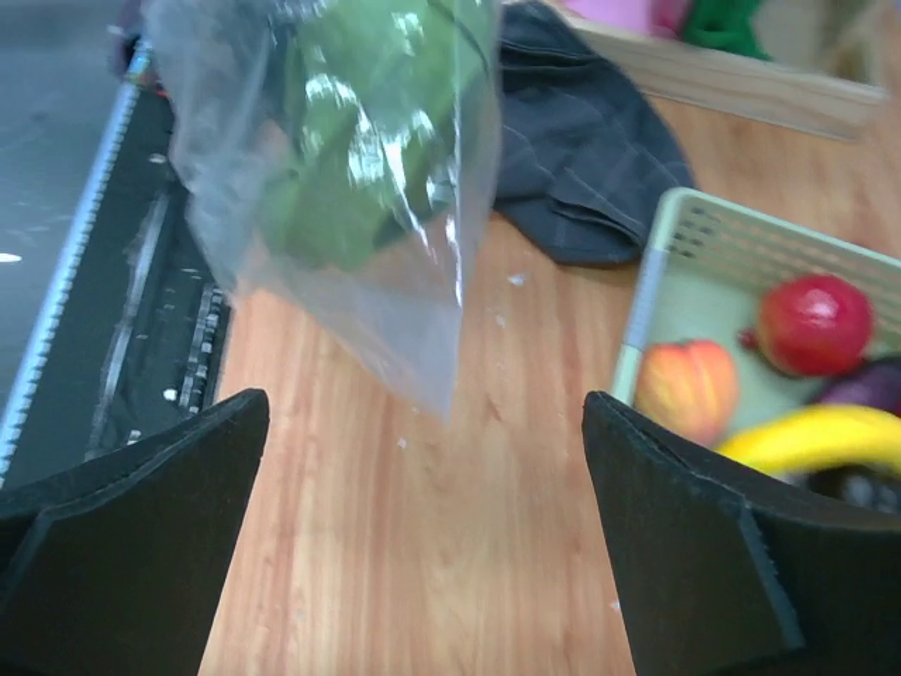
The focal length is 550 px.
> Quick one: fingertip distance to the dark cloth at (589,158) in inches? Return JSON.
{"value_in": 15.3}
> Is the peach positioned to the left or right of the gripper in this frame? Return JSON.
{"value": "right"}
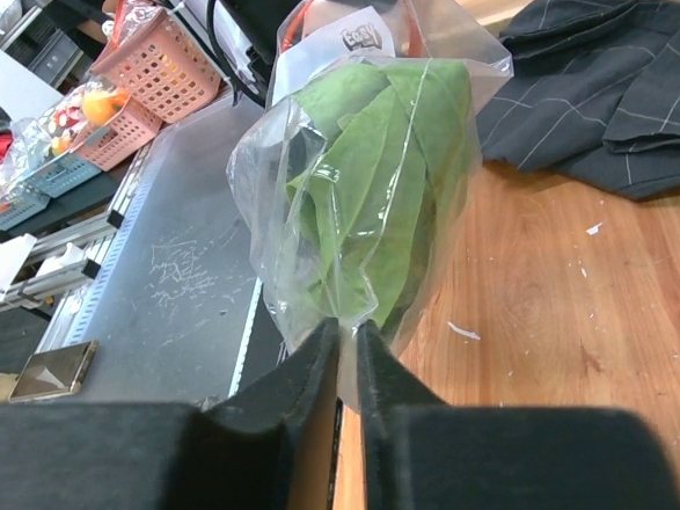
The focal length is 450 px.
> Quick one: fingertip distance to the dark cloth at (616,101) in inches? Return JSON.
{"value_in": 14.3}
